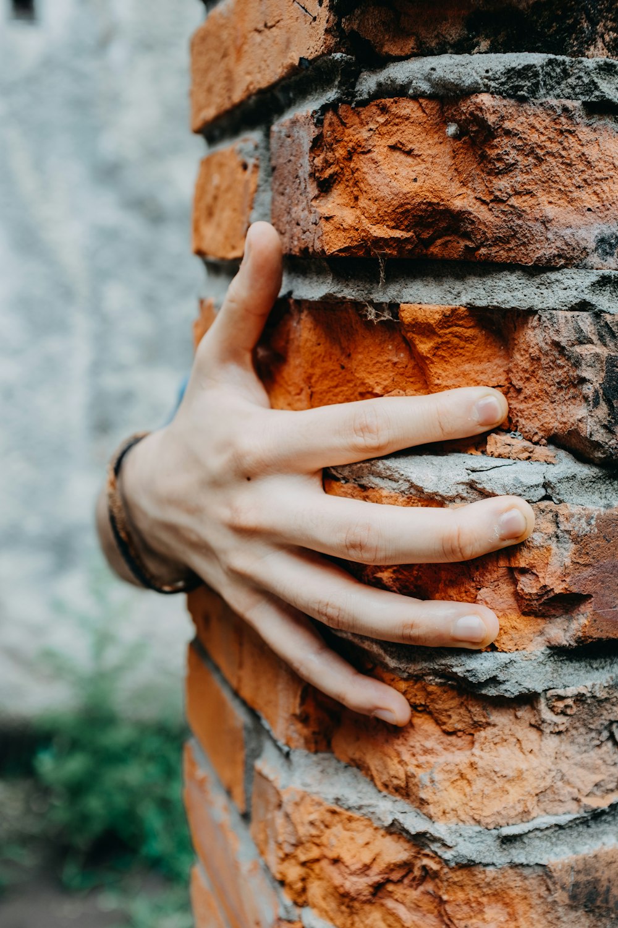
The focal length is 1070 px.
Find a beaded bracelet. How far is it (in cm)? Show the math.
Position in the image: (126, 534)
Endpoints: (111, 459), (159, 591)
Span in pixels = sqrt((159 - 111)^2 + (591 - 459)^2) = 140 px
Actual span: about 6.0 cm
Depth = focal length * actual span / span in pixels = 1070 * 6.0 / 140 = 45.9 cm
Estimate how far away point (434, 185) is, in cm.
30.5
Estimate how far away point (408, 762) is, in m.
0.326
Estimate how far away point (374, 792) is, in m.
0.339
